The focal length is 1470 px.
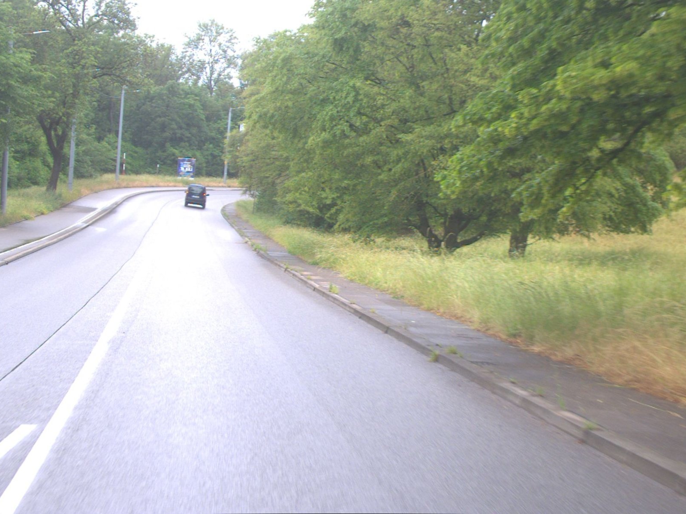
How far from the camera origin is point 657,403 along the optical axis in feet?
41.3

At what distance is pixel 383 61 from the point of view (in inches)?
1843

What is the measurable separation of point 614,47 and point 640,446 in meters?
6.53

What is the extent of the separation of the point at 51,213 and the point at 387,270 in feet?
149

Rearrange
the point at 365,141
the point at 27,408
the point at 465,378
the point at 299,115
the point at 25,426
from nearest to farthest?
the point at 25,426 < the point at 27,408 < the point at 465,378 < the point at 365,141 < the point at 299,115

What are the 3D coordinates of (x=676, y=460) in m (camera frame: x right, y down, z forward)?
(2.12, 1.28, 9.34)

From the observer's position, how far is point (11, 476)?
8.90 m

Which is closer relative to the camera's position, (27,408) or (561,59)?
(27,408)

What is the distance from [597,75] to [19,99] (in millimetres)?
49227

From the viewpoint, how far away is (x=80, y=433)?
34.7 feet

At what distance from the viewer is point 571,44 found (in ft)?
52.9

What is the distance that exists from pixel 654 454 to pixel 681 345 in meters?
4.46

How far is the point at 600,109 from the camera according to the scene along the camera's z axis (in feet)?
52.5

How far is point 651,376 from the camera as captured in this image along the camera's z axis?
13.6 meters

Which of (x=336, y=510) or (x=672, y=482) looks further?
(x=672, y=482)

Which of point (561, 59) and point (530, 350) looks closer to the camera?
point (561, 59)

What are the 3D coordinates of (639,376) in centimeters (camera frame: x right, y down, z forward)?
(280, 112, 1390)

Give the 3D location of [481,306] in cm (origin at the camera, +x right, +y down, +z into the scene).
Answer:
(212, 76, 2258)

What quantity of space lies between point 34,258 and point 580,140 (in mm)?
27487

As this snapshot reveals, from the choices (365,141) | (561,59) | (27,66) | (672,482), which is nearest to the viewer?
(672,482)

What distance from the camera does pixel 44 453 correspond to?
9822 mm

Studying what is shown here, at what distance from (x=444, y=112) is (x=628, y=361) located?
107ft

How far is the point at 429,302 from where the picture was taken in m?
26.2
